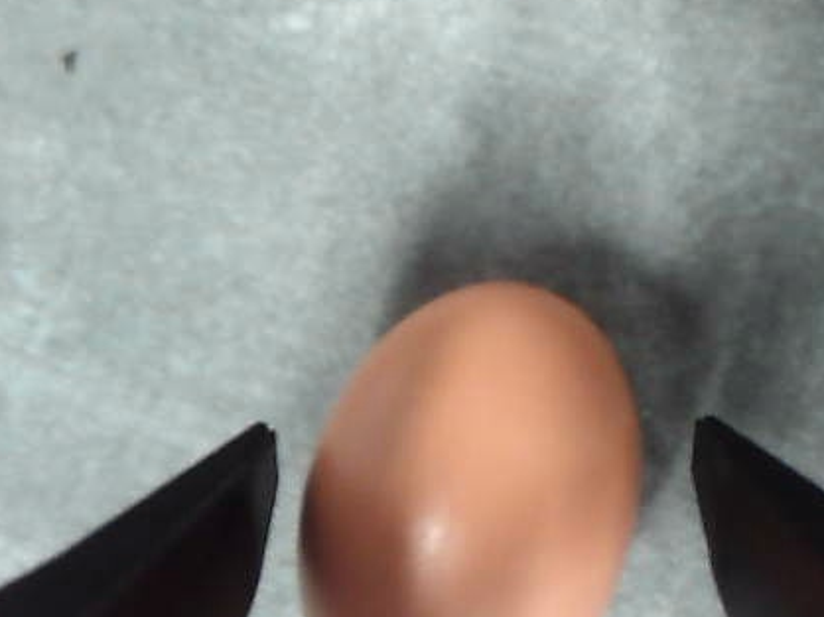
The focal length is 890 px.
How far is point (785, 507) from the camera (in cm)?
9.4
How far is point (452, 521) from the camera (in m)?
0.102
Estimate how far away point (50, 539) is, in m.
0.153
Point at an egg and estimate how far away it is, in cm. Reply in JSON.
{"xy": [472, 495], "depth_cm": 10.3}
